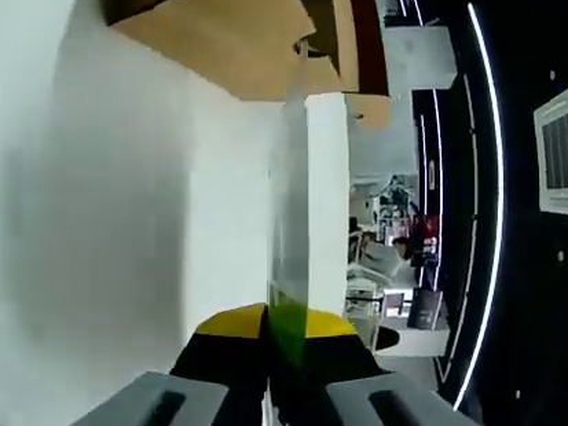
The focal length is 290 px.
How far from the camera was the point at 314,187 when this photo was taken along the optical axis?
61.3 centimetres

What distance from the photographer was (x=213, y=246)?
254 millimetres

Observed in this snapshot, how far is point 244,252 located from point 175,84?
0.18 m

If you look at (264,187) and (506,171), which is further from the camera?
(506,171)

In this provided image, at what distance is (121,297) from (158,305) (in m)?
0.04

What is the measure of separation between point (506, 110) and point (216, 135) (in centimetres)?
379.6

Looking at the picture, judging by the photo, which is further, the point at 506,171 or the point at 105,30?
the point at 506,171

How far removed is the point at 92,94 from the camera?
12.8 centimetres

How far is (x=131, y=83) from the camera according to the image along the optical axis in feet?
0.50

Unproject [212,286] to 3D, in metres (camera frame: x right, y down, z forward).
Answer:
(-0.063, 0.067, 0.251)

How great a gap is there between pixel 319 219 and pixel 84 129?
56.2 cm

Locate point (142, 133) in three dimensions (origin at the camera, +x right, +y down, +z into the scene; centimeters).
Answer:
(-9.2, -5.0, 16.8)

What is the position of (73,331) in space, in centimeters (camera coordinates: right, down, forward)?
(-11.2, 7.0, 11.9)

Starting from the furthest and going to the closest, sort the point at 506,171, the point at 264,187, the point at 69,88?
the point at 506,171 > the point at 264,187 > the point at 69,88

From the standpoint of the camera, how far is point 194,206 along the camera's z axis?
22.6 cm

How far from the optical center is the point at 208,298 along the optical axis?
9.63 inches

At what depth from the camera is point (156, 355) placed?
0.588ft

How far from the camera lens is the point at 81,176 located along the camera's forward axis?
0.13 meters

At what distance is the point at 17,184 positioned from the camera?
0.299 ft

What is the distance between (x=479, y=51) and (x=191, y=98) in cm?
427.5

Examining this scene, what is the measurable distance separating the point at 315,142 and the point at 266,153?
0.29 metres

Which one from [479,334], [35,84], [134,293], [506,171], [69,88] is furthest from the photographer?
[479,334]

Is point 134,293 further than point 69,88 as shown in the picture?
Yes
